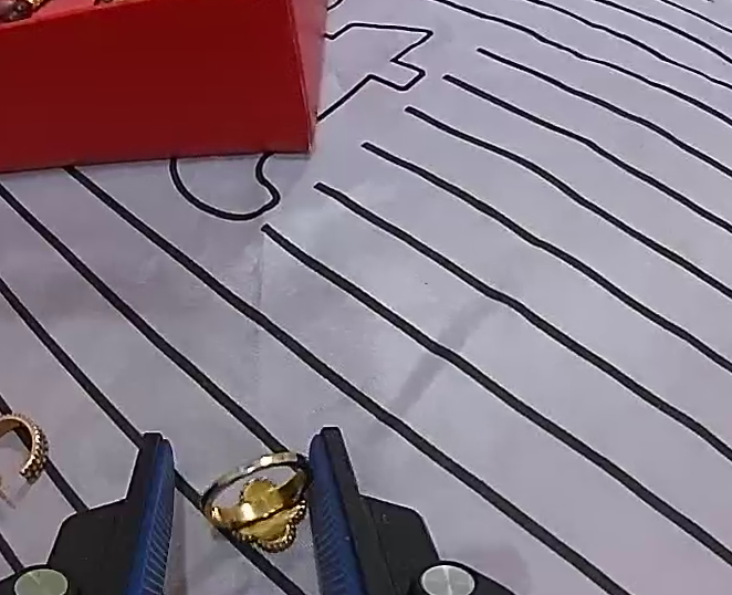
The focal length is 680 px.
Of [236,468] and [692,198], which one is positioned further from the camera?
[692,198]

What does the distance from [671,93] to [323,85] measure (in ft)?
0.34

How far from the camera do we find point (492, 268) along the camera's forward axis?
0.15 meters

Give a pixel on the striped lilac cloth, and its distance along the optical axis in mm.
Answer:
(623,263), 151 mm

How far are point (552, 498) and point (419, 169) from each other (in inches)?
3.46

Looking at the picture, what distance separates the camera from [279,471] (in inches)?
5.02

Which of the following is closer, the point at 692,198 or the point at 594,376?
the point at 594,376

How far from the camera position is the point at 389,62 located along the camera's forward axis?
0.652 ft

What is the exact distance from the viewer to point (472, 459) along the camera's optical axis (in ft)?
0.42

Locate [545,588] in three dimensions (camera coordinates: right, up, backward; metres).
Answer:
(0.034, -0.051, -0.112)

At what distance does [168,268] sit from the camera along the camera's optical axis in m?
0.16

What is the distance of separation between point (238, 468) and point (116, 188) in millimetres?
89

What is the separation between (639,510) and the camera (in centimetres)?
11.9

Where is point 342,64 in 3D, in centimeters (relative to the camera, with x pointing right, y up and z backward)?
(-0.6, 7.0, -20.0)

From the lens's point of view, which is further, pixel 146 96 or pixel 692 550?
pixel 146 96

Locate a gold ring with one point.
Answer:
(260, 501)

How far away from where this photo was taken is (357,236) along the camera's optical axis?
16.0cm

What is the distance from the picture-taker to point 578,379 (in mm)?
135

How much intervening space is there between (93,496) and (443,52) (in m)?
0.16
